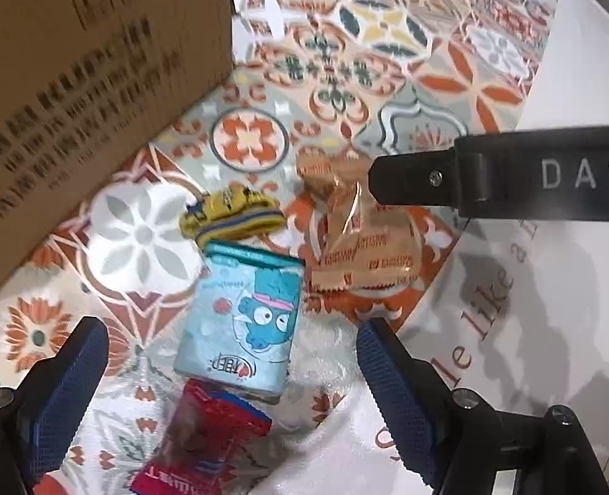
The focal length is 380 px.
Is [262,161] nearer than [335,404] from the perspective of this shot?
No

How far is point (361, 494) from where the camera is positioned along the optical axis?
18.5 cm

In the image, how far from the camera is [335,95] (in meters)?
0.260

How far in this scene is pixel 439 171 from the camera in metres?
0.112

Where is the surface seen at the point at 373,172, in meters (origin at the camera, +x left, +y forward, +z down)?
(-0.027, 0.143, -0.028)

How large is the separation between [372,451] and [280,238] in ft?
0.451

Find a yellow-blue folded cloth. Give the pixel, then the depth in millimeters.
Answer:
(230, 214), 195 millimeters

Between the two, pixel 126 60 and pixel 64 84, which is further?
pixel 126 60

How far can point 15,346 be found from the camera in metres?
0.173

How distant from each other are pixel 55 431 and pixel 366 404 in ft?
0.553

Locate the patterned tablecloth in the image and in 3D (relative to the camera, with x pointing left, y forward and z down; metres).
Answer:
(390, 50), at (-0.080, 0.287, -0.164)

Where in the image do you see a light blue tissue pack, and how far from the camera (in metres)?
(240, 324), 0.170 metres

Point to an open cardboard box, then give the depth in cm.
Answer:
(21, 69), 10.3 cm

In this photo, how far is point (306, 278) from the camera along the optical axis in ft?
0.711

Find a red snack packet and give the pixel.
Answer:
(200, 462)

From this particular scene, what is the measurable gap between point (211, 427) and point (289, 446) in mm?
50

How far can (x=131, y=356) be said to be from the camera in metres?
0.187

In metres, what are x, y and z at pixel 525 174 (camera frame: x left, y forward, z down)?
(-0.048, 0.071, -0.014)

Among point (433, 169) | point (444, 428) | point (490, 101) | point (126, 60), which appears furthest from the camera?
point (490, 101)

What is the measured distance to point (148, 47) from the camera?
6.20 inches

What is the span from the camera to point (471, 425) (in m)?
0.075

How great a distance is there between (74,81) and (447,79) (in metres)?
0.284
